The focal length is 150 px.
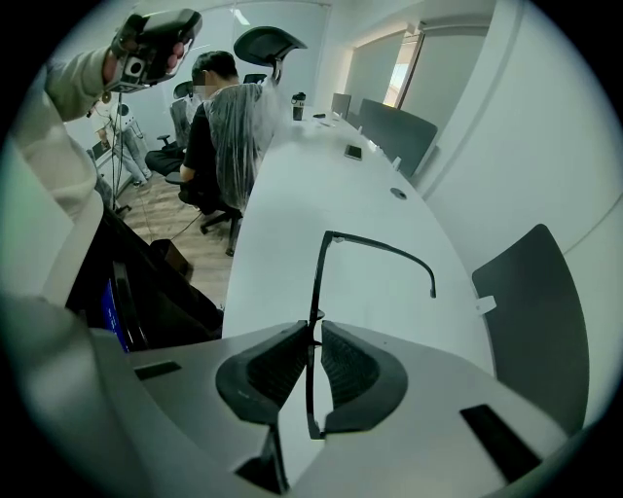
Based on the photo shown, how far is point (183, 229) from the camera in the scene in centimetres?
110.1

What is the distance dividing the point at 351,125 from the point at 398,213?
110.0 cm

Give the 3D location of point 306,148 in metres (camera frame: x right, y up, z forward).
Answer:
(-0.036, 0.443, 0.575)

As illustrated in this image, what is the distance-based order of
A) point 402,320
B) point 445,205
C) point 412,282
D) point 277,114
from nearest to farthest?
point 402,320
point 412,282
point 445,205
point 277,114

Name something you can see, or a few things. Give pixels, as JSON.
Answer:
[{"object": "glasses", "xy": [318, 277]}]

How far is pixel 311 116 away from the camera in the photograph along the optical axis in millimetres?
1042

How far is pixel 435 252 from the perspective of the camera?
338mm

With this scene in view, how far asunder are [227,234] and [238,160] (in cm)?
76.9

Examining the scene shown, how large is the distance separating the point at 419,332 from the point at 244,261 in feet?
1.181

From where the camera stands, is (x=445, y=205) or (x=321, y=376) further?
(x=445, y=205)

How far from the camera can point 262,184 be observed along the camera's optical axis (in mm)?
393

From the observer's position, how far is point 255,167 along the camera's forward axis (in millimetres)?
657

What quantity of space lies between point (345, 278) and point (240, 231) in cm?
23.6

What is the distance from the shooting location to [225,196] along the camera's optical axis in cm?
68.6

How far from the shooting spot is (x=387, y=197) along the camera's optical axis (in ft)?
1.435

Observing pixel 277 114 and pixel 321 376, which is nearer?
pixel 321 376

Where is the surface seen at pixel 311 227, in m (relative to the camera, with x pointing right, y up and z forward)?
(-0.007, 0.047, 0.325)

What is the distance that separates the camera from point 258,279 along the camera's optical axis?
0.246m
